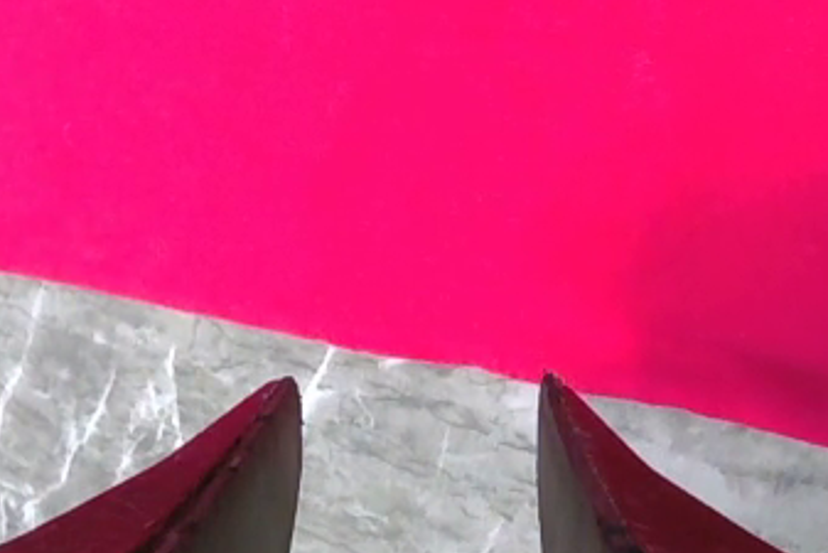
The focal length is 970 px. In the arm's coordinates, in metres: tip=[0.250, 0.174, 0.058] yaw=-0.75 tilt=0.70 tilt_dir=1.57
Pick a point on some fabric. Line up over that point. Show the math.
Fabric: pixel (728, 57)
Spot straight below the gripper: (541, 304)
Gap right in the image ≈ 0.030 m
Gap up in the image ≈ 0.048 m
Image right, in the arm's axes = (cos(yaw), sin(yaw)) = (cos(-0.75), sin(-0.75)) = (0.732, -0.682)
Image up, in the arm's axes = (-sin(yaw), cos(yaw)) = (0.682, 0.732)
Move = gap right × image right + gap up × image up = 0.030 × (0.732, -0.682) + 0.048 × (0.682, 0.732) = (0.055, 0.015) m
New position = tip + move = (0.250, 0.174) + (0.055, 0.015) = (0.305, 0.189) m
Distance to move = √(0.055² + 0.015²) = 0.057 m
Lined up already (within 0.02 m)? 0.057 ≥ 0.02, so no
